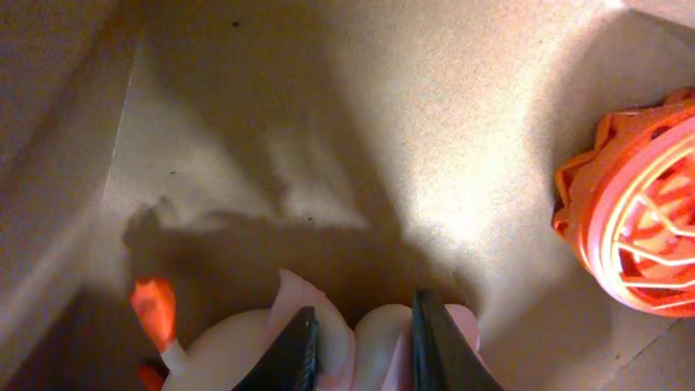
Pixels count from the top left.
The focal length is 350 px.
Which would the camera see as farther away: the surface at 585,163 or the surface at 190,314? The surface at 190,314.
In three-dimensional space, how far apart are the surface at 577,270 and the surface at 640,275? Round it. 2 cm.
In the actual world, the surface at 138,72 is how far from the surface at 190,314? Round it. 8 cm.
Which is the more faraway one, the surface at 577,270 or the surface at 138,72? The surface at 577,270.
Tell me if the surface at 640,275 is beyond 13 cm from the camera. No.
